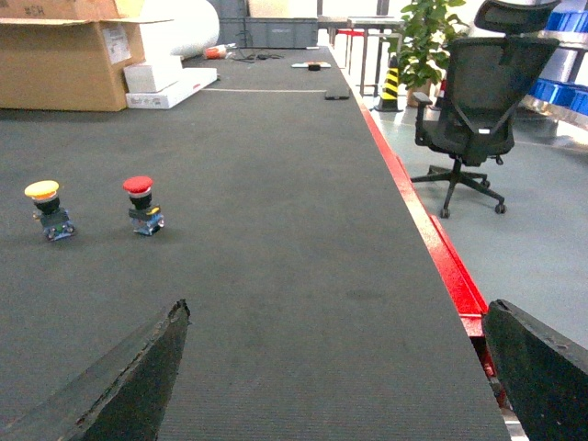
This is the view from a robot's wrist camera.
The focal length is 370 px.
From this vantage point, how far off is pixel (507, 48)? approx. 1735 mm
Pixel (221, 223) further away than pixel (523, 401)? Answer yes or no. yes
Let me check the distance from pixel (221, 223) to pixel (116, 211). approx. 178 mm
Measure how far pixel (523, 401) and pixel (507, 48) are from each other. approx. 2092 mm
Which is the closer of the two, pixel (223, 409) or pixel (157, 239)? pixel (223, 409)
